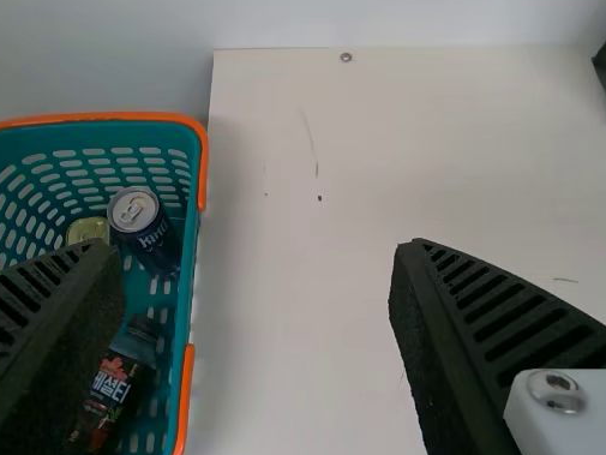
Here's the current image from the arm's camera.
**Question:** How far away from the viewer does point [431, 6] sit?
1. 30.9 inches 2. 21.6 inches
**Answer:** 2

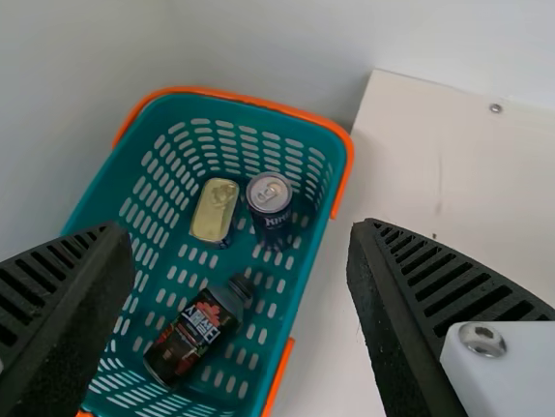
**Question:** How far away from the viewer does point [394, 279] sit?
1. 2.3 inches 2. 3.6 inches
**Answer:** 2

